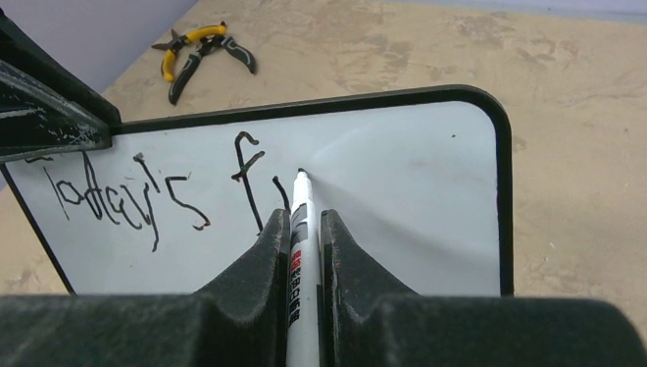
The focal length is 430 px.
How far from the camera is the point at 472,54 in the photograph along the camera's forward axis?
0.470 metres

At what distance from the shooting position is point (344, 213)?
0.203m

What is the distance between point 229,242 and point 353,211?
77mm

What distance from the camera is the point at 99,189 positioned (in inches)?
9.72

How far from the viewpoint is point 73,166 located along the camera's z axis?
0.245 m

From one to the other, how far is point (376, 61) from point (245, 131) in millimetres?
347

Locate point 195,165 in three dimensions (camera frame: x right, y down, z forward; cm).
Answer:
(-6.6, -0.9, 21.8)

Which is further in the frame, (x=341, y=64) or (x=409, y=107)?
(x=341, y=64)

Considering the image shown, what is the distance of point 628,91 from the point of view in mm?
386

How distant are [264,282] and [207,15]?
2.308 feet

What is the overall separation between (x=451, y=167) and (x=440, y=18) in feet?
1.328

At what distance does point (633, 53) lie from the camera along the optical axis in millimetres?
408

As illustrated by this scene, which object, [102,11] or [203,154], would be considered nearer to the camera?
[203,154]

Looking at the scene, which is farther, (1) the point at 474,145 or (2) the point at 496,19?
(2) the point at 496,19

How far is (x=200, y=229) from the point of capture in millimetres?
238

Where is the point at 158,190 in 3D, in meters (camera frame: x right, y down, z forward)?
(-0.092, 0.004, 0.235)

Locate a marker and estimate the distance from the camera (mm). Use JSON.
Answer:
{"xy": [299, 199], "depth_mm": 166}

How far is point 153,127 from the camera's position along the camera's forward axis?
0.217 meters
